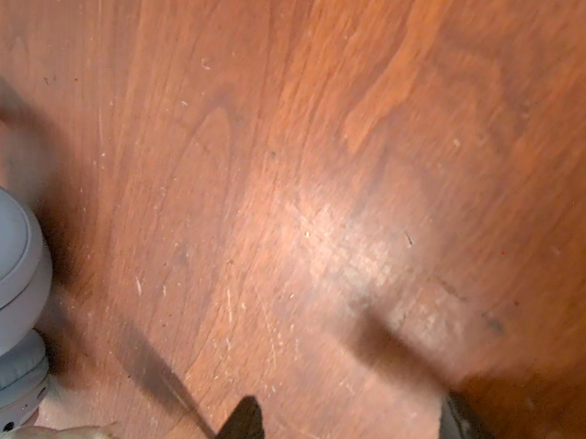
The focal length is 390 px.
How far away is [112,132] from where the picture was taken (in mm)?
166

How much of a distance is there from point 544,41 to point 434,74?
0.022m

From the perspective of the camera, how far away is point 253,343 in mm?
137

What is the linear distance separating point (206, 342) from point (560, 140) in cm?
13.2

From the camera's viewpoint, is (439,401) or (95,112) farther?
(95,112)

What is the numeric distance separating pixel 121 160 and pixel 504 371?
0.151 metres

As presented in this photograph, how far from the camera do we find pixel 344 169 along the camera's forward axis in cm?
10.0

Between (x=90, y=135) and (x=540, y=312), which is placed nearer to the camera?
(x=540, y=312)

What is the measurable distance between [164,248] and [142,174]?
2.7 cm

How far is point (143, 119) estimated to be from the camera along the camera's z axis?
0.498 feet

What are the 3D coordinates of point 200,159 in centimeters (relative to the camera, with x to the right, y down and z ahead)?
(-3.0, -1.9, 13.6)

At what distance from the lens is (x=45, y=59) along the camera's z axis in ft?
0.622

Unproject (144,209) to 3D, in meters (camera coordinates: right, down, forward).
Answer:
(-0.056, -0.005, 0.163)

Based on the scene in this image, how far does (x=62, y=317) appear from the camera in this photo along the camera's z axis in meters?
0.236

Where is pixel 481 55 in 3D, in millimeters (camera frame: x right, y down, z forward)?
(38, -31, 72)

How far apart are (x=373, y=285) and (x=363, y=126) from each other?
0.038 m

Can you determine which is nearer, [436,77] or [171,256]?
[436,77]

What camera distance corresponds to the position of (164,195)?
0.153 meters

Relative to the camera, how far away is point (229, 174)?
128mm

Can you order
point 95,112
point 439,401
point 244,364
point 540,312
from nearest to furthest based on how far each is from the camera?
point 540,312 → point 439,401 → point 244,364 → point 95,112

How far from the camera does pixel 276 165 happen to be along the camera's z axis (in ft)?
0.376

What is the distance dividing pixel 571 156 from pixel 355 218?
0.166 feet

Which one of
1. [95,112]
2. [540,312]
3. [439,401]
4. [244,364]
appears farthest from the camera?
[95,112]
